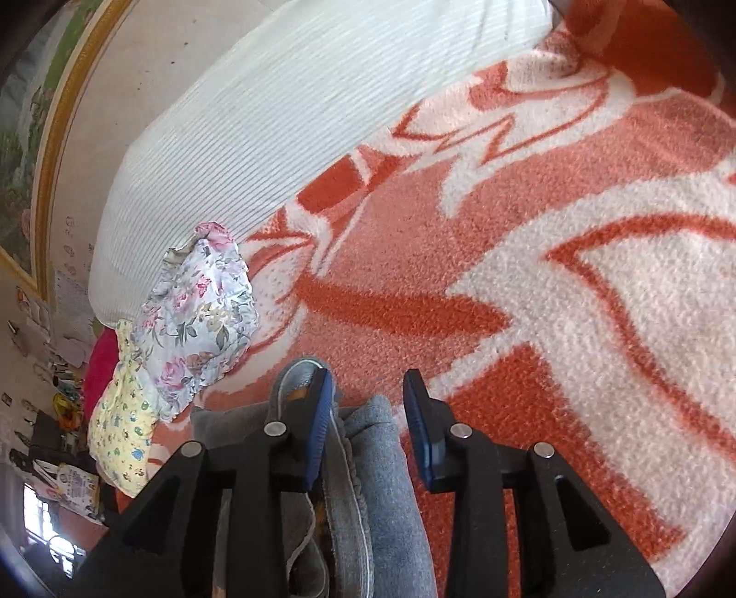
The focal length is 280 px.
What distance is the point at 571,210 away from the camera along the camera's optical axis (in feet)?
0.549

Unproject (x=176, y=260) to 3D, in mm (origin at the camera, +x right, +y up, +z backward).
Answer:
(-423, 93, -524)

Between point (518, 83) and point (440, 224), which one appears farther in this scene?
point (518, 83)

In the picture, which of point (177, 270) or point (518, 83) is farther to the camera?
point (177, 270)

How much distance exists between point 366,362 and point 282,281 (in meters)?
0.274

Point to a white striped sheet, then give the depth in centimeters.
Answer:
[276,115], 37.3 centimeters

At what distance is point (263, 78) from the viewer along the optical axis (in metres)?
0.328

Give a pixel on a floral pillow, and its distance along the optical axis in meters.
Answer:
[198, 322], 0.457 meters

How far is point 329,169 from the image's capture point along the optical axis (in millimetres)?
434

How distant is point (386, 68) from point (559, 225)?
36.8 centimetres

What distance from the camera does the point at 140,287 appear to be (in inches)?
22.05

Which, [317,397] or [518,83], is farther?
[518,83]

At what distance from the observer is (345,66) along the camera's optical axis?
330 millimetres

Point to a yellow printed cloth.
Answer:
(120, 433)

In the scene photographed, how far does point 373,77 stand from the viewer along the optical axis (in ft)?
1.125

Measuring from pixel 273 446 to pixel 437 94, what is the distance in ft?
1.577

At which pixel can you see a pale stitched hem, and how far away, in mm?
(350, 483), 128 mm

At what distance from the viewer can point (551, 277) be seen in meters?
0.161

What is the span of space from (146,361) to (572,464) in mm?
796

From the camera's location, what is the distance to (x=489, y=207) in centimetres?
22.8

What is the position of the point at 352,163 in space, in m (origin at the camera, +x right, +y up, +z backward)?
(-0.021, 0.228, -0.425)
